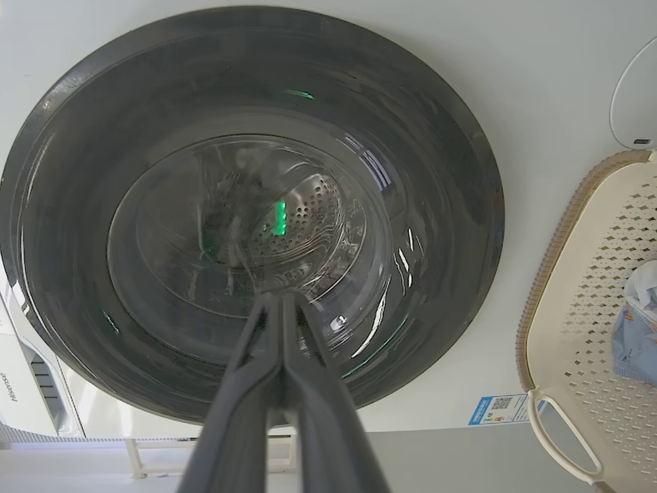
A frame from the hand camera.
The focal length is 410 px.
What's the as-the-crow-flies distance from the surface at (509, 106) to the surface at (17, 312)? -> About 517 millimetres.
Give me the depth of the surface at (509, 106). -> About 373 millimetres.
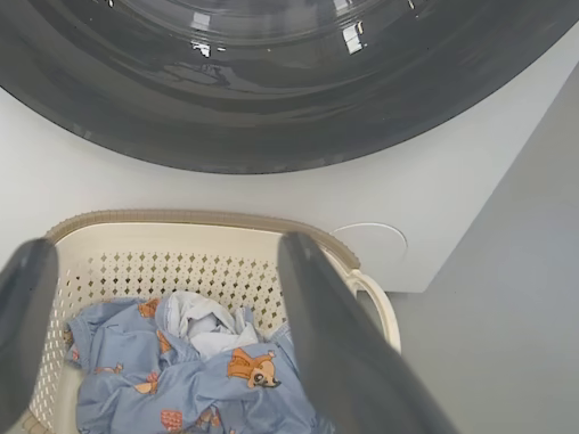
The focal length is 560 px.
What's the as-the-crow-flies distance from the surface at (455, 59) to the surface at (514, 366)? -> About 370 millimetres.
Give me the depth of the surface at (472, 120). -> About 498 millimetres.
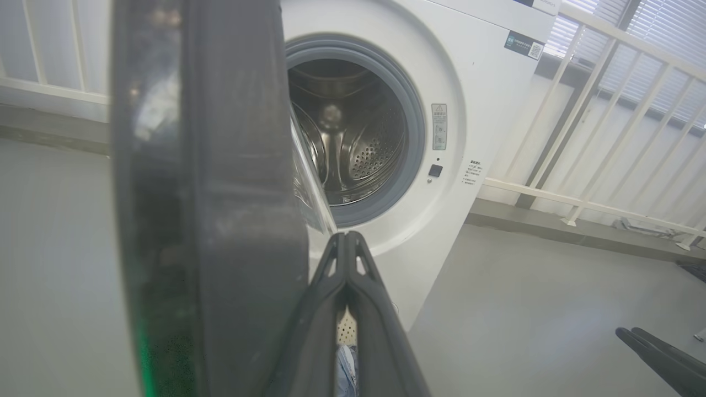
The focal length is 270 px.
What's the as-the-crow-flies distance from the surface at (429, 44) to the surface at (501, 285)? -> About 839 millimetres.
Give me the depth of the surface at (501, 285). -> About 902 millimetres.
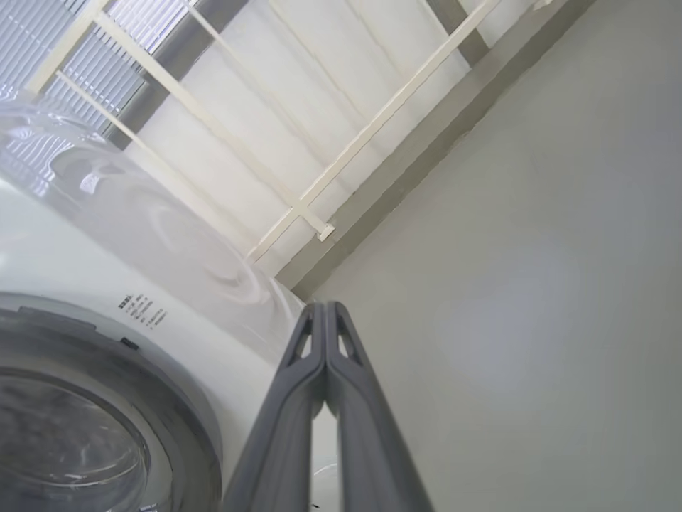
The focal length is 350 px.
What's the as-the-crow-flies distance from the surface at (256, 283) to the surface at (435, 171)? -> About 735 millimetres.
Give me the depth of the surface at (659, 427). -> About 378 millimetres.
